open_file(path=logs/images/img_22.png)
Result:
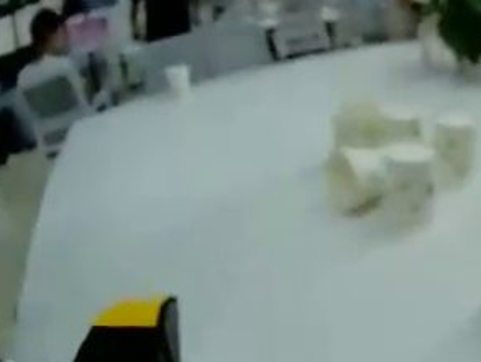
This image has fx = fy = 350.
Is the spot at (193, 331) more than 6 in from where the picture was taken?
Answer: Yes.
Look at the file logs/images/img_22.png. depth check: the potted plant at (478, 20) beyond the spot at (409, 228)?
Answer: Yes.
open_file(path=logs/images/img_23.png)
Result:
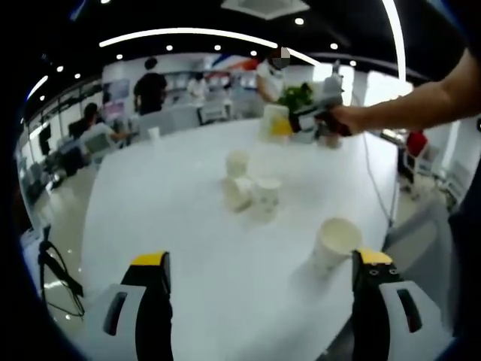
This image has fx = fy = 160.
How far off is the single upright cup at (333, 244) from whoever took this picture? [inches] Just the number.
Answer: 8.1
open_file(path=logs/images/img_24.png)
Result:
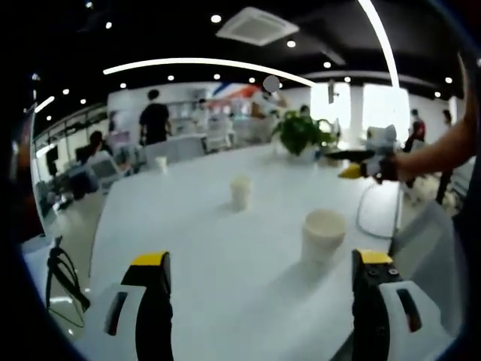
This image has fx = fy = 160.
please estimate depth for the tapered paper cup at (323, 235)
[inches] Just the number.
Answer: 8.9
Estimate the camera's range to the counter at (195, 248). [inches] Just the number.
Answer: 13.5
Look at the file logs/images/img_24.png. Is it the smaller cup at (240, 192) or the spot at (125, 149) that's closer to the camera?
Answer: smaller cup at (240, 192)
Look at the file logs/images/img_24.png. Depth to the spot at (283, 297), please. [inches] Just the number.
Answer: 8.9
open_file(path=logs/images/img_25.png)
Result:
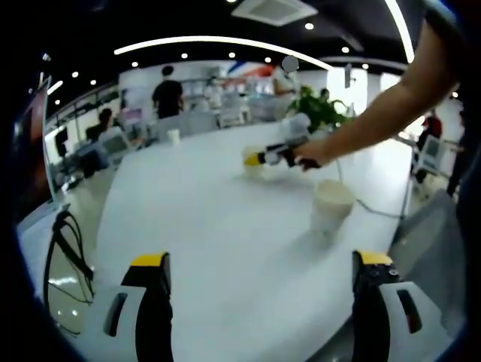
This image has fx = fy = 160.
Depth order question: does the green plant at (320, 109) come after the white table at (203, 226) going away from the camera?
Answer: Yes.
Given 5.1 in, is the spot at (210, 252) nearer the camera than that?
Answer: No.
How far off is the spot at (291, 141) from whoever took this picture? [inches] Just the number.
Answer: 15.7
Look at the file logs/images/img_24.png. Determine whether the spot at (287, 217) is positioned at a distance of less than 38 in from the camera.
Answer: Yes.
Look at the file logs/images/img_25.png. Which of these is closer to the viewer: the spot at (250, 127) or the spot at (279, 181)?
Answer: spot at (279, 181)
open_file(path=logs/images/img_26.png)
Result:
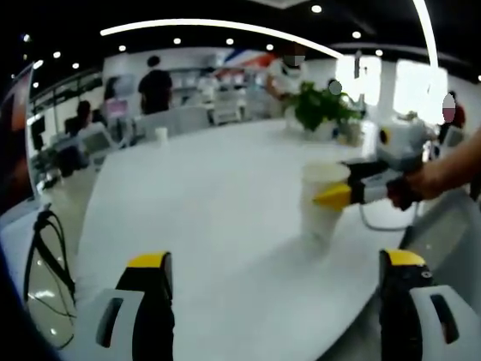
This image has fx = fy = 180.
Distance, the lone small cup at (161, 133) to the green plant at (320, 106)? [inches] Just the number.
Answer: 35.6
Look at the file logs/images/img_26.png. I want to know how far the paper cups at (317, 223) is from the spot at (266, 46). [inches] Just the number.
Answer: 305.6
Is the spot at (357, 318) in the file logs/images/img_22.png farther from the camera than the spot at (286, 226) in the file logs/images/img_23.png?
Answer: No.
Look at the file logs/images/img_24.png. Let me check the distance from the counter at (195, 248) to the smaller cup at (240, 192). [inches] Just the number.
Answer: 8.6
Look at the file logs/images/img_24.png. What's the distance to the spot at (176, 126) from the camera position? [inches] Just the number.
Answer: 195.5
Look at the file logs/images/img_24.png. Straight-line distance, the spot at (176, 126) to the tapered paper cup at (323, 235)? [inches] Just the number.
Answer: 235.4
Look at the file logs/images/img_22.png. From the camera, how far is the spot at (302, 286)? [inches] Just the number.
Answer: 12.9
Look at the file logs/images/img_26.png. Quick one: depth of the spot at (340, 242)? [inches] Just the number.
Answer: 12.1
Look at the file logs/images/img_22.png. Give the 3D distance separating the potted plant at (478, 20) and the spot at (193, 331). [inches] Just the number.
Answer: 34.6
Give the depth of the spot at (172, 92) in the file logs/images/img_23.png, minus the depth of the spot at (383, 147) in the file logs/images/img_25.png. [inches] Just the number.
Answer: 131.7
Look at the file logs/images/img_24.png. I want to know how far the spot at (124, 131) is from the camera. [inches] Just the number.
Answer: 90.8
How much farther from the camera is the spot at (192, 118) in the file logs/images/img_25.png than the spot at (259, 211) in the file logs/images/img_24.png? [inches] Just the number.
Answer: 24.4
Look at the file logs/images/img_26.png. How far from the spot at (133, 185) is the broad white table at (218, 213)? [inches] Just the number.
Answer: 14.8
